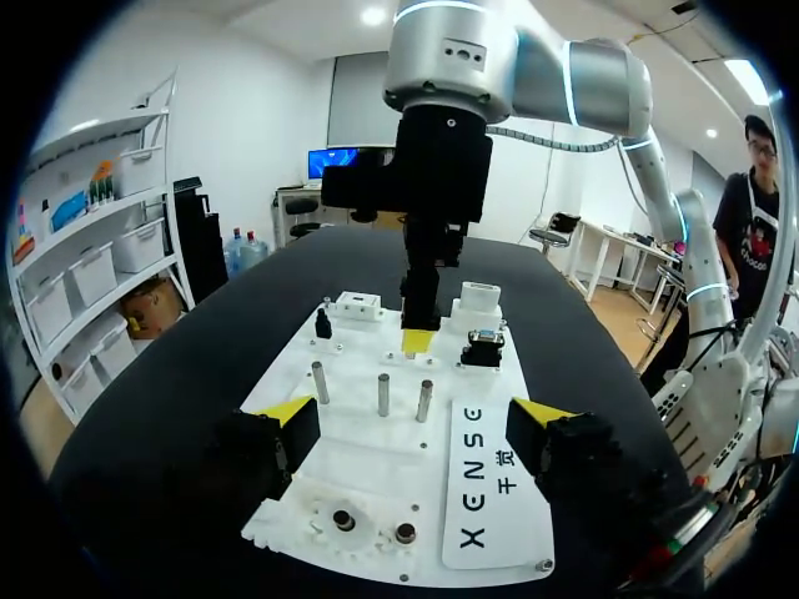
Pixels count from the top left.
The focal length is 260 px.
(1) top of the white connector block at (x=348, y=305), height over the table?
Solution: 3 cm.
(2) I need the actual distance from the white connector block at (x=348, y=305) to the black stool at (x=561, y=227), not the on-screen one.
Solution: 217 cm.
